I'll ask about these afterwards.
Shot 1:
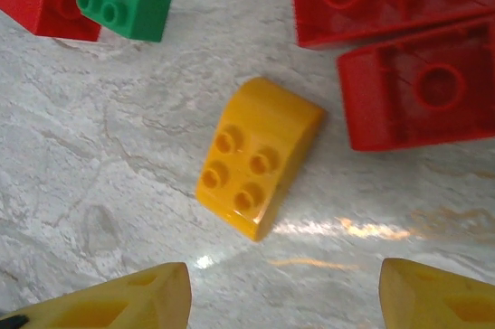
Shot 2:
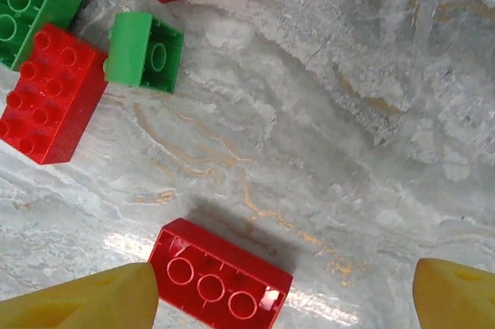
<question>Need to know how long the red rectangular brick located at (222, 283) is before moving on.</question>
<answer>~6.4 centimetres.</answer>
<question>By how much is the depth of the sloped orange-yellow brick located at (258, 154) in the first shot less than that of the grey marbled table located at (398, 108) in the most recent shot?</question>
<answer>3.7 centimetres.</answer>
